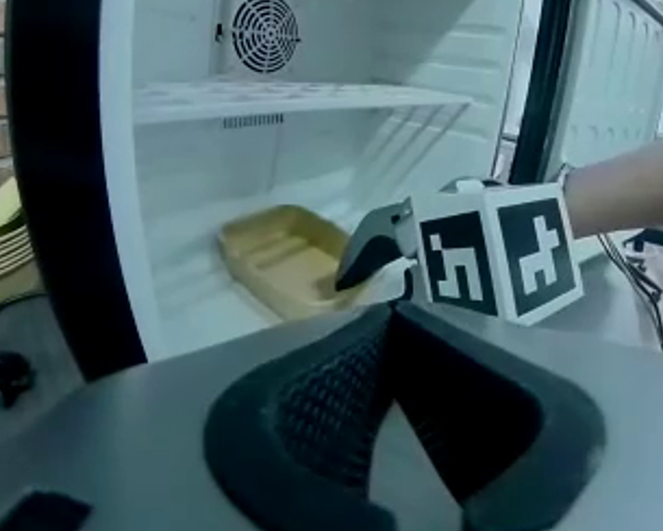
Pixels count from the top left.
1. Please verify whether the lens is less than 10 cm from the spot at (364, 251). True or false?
False.
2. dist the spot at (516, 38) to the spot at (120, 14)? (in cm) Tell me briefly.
38.1 cm
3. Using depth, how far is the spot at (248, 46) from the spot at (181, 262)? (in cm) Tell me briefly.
Roughly 23.3 cm.
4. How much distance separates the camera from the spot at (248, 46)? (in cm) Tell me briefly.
About 27.3 cm.
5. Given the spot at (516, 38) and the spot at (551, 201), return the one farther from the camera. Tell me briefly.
The farther one is the spot at (516, 38).
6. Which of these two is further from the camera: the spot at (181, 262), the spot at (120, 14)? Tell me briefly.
It would be the spot at (181, 262).
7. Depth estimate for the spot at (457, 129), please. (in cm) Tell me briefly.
I'd say 35.9 cm.
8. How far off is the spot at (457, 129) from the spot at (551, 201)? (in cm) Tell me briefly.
Around 25.9 cm.
